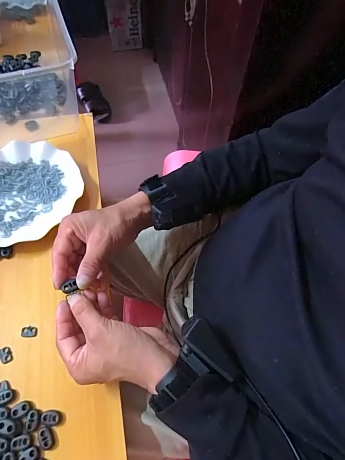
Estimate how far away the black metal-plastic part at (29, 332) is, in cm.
37.4
